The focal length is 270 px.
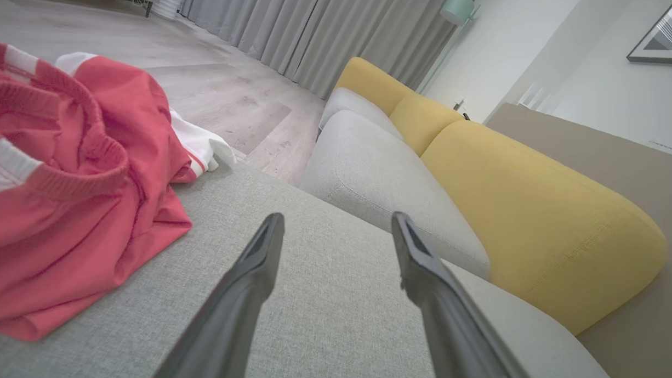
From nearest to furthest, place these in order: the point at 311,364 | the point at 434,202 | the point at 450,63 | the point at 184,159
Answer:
the point at 311,364 < the point at 184,159 < the point at 434,202 < the point at 450,63

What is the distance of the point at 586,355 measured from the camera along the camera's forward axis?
50.3 cm

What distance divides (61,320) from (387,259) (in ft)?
1.061

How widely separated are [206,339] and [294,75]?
3754 millimetres

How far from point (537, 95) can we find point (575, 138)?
66.7 cm

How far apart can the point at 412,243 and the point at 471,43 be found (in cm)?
320.4

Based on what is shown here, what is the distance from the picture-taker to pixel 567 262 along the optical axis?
25.84 inches

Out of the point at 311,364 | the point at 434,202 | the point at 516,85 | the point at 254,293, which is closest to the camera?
the point at 254,293

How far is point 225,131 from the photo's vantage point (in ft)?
4.291

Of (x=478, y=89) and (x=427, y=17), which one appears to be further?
(x=427, y=17)

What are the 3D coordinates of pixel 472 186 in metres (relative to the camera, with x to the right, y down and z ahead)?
(0.560, -0.011, 1.094)

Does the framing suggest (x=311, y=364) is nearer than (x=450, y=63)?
Yes

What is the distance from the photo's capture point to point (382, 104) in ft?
9.200

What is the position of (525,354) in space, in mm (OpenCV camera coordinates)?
(263, 229, 351)

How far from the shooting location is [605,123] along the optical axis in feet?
4.238

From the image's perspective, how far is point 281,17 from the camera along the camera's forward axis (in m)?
3.202

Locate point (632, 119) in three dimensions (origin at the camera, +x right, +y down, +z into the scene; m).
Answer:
(1.374, -0.323, 1.179)

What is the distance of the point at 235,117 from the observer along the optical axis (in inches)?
60.07

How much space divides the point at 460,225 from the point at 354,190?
38.5cm

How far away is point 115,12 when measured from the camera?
1939 mm

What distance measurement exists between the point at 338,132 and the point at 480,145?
2.157ft

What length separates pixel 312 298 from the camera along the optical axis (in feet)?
0.797

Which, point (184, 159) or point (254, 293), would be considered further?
point (184, 159)
